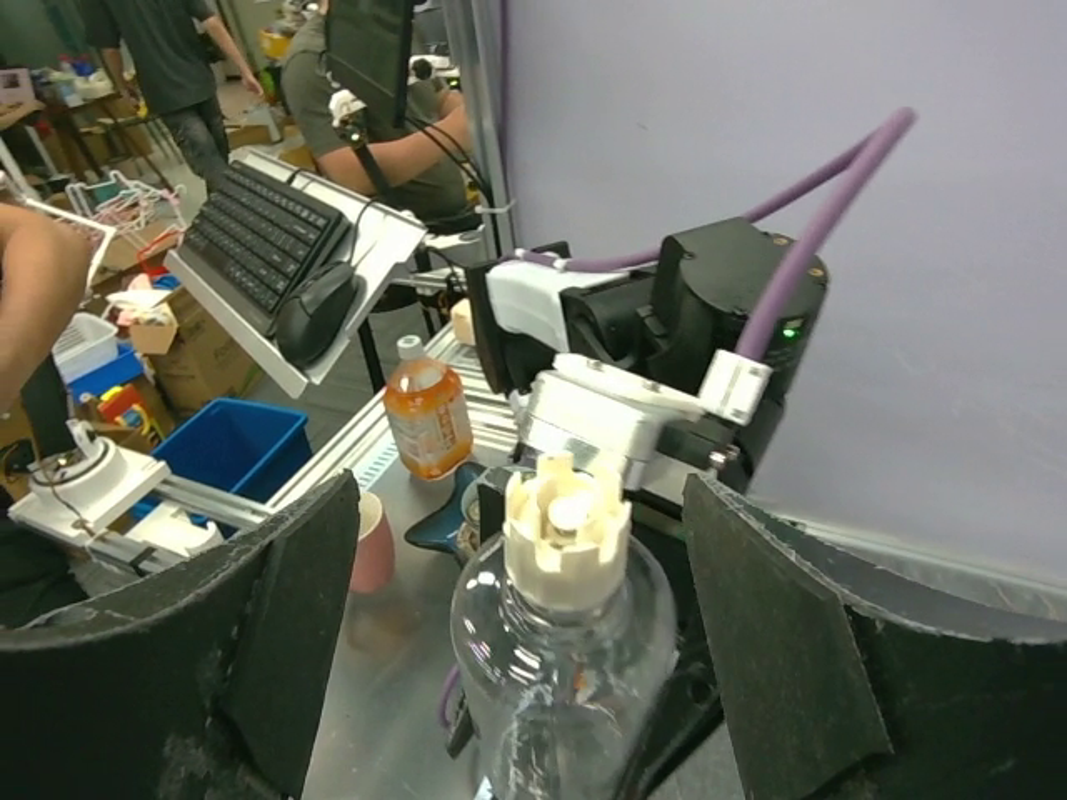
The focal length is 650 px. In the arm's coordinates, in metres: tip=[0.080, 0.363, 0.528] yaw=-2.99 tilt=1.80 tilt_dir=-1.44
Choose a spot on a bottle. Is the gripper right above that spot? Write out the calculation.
Bottle: at (564, 624)
Where the gripper would land: (526, 526)
Error right in the image ≈ 0.008 m
Error up in the image ≈ -0.009 m
Image right, in the arm's axes = (cos(yaw), sin(yaw)) = (cos(-2.99), sin(-2.99)) = (-0.989, -0.151)
Image up, in the arm's axes = (-sin(yaw), cos(yaw)) = (0.151, -0.989)
Move = error right × image right + error up × image up = 0.008 × (-0.989, -0.151) + (-0.009) × (0.151, -0.989) = (-0.009, 0.008) m
Goal = tip + move = (0.080, 0.363) + (-0.009, 0.008) = (0.071, 0.371) m
Distance to move = √((-0.009)² + 0.008²) = 0.012 m
Lined up (within 0.02 m)? 0.012 < 0.02, so yes
